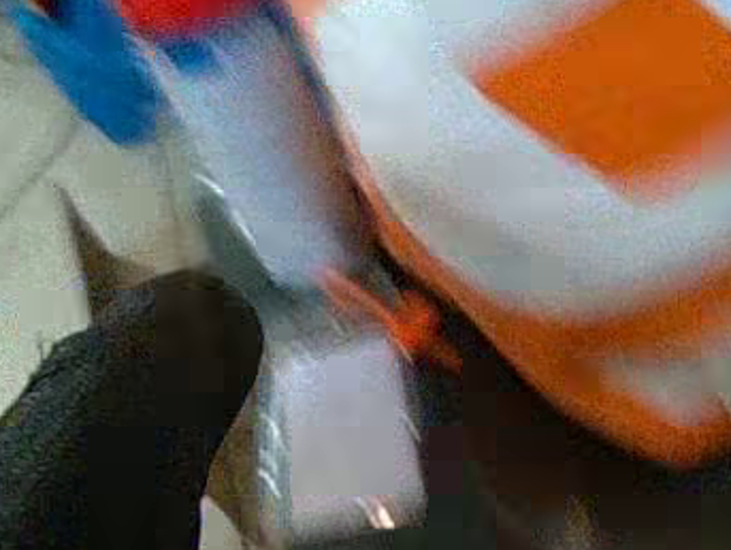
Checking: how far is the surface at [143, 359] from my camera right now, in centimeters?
roughly 8.0 centimeters
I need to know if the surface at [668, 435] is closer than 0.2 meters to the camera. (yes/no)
no
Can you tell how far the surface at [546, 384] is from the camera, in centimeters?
roughly 32.0 centimeters
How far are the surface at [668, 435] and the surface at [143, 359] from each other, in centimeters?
roughly 26.8 centimeters
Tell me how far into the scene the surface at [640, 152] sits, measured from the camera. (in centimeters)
roughly 21.9 centimeters
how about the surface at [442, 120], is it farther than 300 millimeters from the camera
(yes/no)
no
